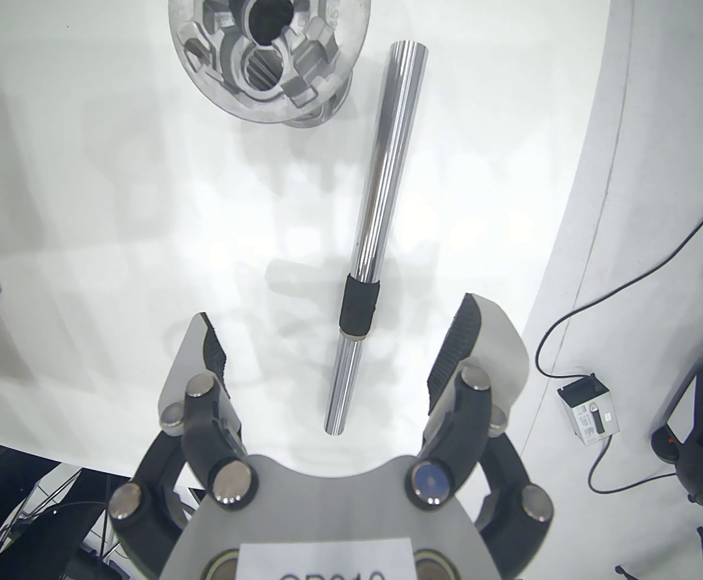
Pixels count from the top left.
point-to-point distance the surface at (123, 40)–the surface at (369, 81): 5 in
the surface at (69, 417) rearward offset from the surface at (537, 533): 7 in
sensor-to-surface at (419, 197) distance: 5 in
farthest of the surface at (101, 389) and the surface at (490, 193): The surface at (101, 389)
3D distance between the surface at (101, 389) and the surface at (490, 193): 13 in
